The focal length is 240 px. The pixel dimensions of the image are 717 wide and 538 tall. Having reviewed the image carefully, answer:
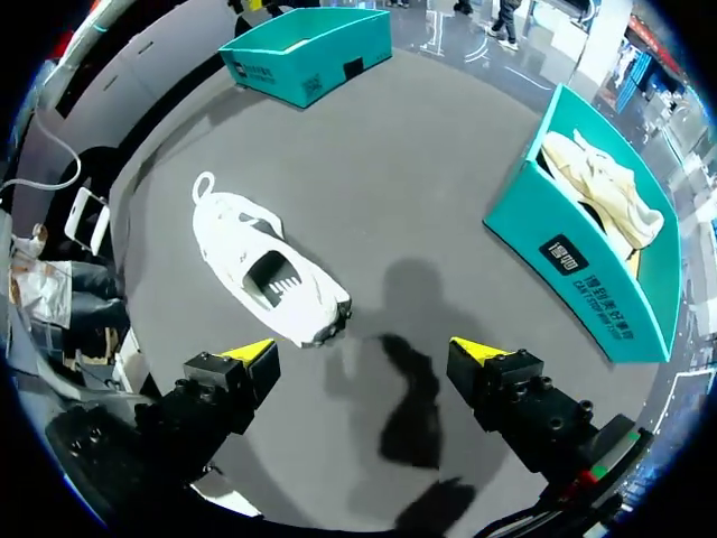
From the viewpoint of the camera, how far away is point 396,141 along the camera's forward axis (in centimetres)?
36.0

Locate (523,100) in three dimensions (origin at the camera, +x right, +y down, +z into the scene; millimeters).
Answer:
(382, -376, 376)

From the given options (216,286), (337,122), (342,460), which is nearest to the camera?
(342,460)

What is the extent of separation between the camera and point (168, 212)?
385mm

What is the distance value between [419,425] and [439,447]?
49 millimetres

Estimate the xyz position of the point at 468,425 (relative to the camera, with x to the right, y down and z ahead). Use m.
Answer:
(0.136, 0.217, 0.229)

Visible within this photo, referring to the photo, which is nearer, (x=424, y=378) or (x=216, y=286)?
(x=424, y=378)

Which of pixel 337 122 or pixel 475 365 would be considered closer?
pixel 475 365

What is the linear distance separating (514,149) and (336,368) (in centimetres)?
46.0

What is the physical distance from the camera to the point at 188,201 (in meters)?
0.382

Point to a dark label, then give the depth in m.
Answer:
[561,257], 0.212 m

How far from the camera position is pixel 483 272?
0.286 m

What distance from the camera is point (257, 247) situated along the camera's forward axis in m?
0.239

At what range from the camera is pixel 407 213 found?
321 millimetres

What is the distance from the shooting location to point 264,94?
0.452 m

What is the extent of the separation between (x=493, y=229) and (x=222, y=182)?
470 mm

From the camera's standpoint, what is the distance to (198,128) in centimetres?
45.9

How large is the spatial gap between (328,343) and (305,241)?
0.467 ft
